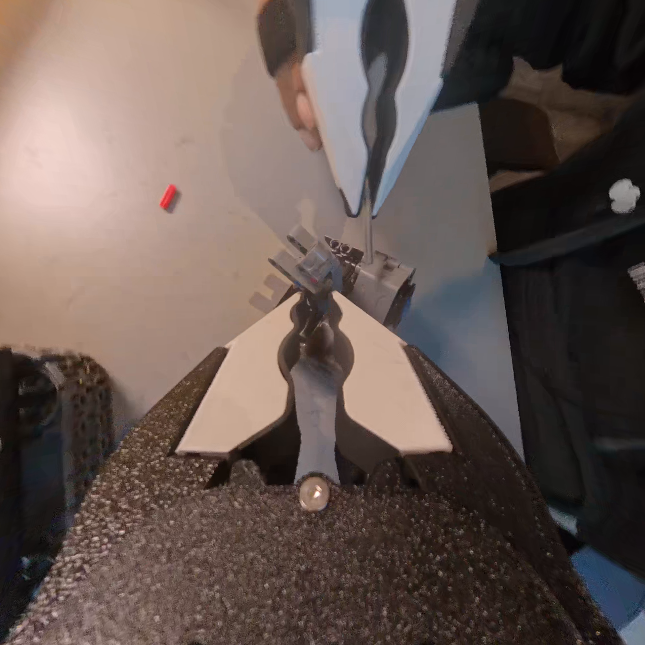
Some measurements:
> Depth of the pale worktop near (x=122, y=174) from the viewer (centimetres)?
approx. 16.6 cm
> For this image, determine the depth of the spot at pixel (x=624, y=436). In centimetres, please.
approx. 17.4 cm
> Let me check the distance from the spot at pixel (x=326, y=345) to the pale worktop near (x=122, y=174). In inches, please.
approx. 6.4 in
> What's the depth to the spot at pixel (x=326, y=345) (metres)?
approx. 0.151 m
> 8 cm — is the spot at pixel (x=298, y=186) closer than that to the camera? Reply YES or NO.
NO
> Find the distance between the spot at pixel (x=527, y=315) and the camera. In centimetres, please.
approx. 22.1 cm
